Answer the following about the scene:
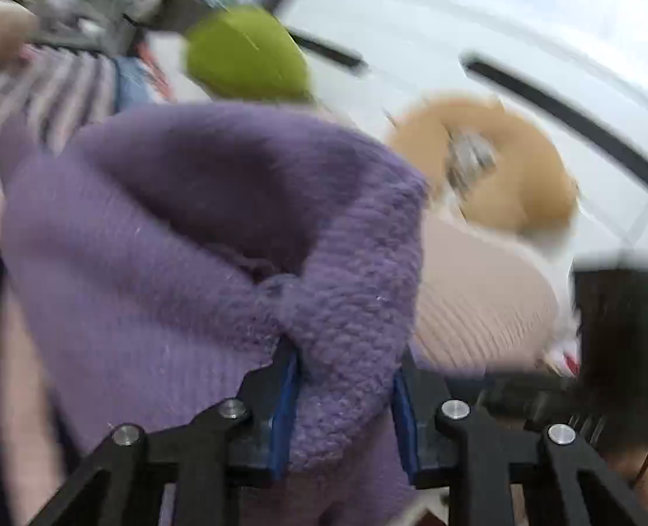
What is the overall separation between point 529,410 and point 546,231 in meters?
0.59

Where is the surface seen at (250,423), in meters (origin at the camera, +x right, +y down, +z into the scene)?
(-0.018, 0.038, 0.078)

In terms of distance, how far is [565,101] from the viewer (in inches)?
22.67

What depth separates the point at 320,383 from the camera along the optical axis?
0.328ft

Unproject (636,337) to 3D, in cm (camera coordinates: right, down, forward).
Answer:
(16.9, 4.3, 13.7)

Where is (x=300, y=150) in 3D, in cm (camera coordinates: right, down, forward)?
(-0.9, -4.1, 12.5)

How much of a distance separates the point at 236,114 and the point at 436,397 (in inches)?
4.95

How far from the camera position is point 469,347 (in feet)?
1.09

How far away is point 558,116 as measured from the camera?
58.8 centimetres

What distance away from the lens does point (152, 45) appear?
100.9cm

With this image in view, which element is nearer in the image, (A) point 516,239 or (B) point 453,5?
(A) point 516,239

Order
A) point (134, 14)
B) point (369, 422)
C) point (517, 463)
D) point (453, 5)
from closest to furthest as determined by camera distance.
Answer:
1. point (517, 463)
2. point (369, 422)
3. point (453, 5)
4. point (134, 14)

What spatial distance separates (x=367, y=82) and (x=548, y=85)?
1.662 ft

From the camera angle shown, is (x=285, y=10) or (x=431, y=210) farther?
(x=285, y=10)

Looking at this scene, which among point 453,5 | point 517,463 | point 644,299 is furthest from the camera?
point 453,5

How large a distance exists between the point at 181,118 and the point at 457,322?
317 mm

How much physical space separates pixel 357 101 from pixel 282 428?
3.277 feet

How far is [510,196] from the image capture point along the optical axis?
581mm

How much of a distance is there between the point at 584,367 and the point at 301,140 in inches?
8.99

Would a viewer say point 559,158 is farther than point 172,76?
No

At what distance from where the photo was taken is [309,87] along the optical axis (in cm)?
77.8

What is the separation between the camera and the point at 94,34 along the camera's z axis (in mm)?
1237

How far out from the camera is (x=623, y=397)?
13.9 centimetres
